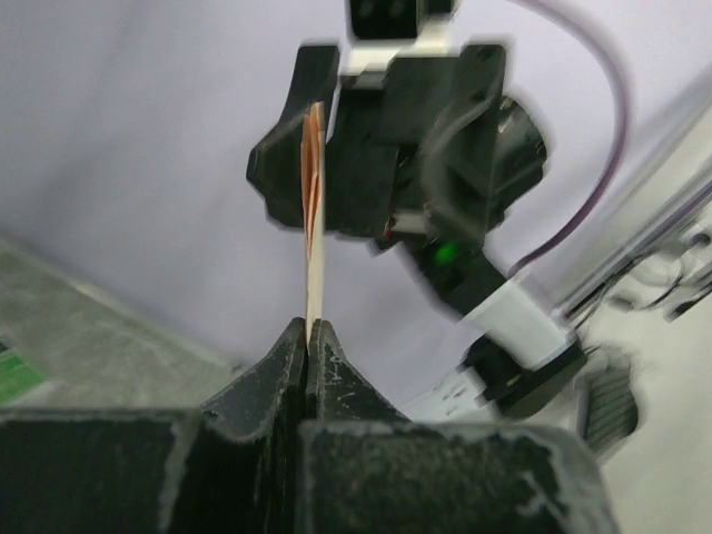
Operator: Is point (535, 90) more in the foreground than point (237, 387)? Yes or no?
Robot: no
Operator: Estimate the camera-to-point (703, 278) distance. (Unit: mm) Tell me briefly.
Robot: The depth is 644 mm.
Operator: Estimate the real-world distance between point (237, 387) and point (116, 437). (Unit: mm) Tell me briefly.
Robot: Estimated: 56 mm.
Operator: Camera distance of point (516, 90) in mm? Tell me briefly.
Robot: It's about 716 mm away.
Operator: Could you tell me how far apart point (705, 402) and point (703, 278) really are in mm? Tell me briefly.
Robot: Roughly 796 mm in a straight line.
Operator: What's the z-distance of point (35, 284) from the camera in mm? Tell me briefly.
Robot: Roughly 673 mm from the viewpoint.
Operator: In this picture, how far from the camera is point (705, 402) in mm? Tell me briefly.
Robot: Approximately 1235 mm.
